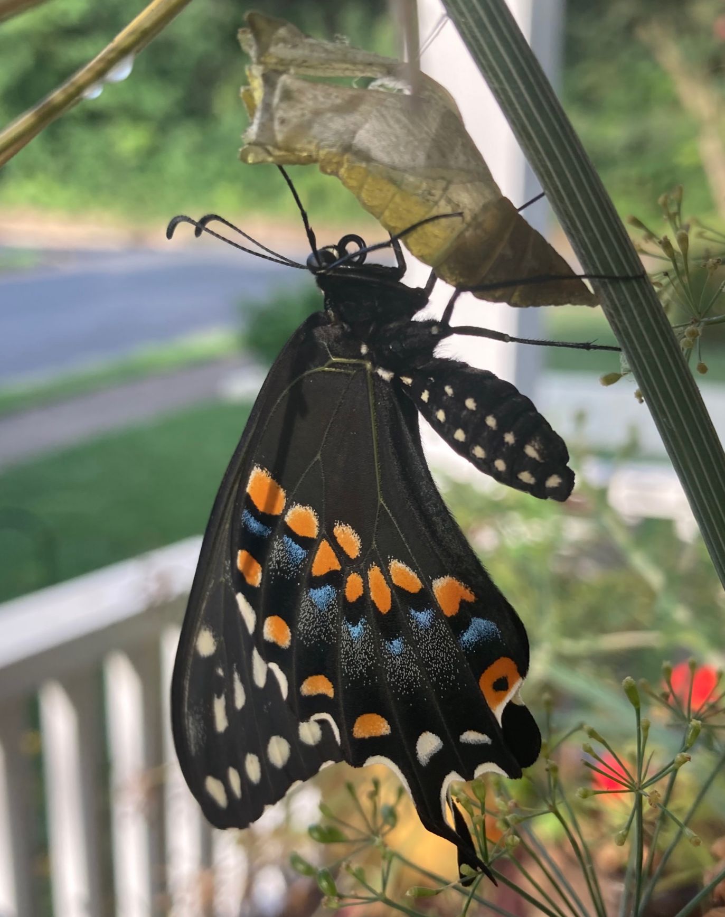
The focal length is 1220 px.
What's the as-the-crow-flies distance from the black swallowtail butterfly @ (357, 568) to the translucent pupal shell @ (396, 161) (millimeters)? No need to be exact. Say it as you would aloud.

thirty millimetres

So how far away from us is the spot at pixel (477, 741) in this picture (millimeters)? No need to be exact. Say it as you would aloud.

ninety-three millimetres

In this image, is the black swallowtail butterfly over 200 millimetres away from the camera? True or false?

false

